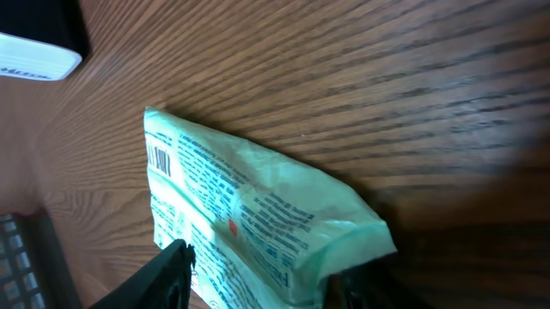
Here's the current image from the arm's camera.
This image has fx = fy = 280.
Tell me the distance from the viewpoint to the surface at x=388, y=27. (Unit: cm) Roughly is fine. Answer in a sentence. I'd estimate 7 cm.
I'd like the distance from the camera to the surface at x=54, y=104. (Unit: cm) Roughly is fine. Tell me briefly. 30 cm from the camera.
Which has more distance from the camera: the surface at x=339, y=144 or the surface at x=124, y=159? Answer in a sentence. That's the surface at x=124, y=159.
Give the depth of the surface at x=31, y=276 relative to the camera. (Unit: cm) Roughly is fine. Answer in a sentence. I'd estimate 46 cm.
distance the surface at x=55, y=57 and the surface at x=388, y=27
(Unit: cm) Roughly is fine. Answer in a sentence. I get 22 cm.
